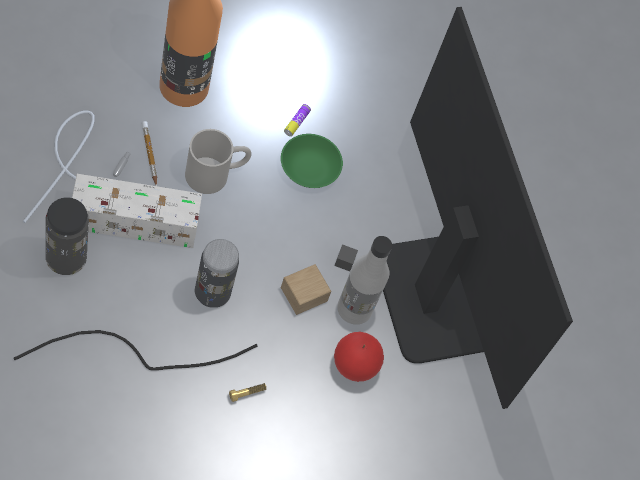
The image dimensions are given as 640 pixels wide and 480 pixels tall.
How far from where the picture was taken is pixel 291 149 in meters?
2.556

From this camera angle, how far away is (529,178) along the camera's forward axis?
2626 millimetres

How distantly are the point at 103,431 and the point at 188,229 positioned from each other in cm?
35.6

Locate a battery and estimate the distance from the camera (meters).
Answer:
(297,120), 2.581 meters

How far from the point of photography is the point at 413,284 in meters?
2.476

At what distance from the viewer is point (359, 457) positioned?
2327mm

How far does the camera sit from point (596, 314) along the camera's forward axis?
251.8cm

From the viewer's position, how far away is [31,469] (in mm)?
2231

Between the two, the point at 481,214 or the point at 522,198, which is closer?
the point at 522,198

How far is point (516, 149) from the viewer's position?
2.650m

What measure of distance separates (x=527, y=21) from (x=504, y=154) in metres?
0.777

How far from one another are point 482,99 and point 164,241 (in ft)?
2.021

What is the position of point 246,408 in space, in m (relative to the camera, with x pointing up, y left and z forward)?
(-0.268, 0.117, 2.334)

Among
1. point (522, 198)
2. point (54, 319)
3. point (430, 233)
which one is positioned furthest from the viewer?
point (430, 233)

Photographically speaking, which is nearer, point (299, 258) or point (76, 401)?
point (76, 401)

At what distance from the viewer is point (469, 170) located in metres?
2.226

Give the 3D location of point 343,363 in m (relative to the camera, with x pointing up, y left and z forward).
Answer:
(-0.197, -0.037, 2.338)

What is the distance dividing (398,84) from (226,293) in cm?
56.3

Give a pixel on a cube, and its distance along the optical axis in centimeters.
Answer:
(346, 258), 245.7 centimeters
